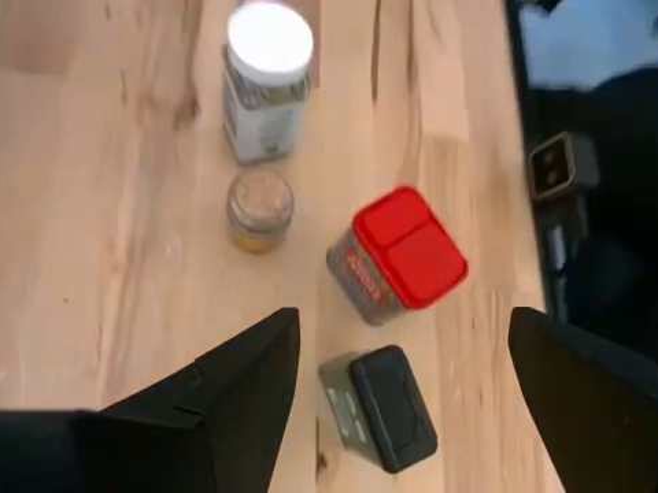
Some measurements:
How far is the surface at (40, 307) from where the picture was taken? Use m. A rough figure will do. 0.28
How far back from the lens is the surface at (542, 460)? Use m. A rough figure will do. 0.31
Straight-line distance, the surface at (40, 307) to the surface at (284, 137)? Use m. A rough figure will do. 0.18
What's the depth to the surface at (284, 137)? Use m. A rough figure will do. 0.30
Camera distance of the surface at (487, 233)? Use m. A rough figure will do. 0.36
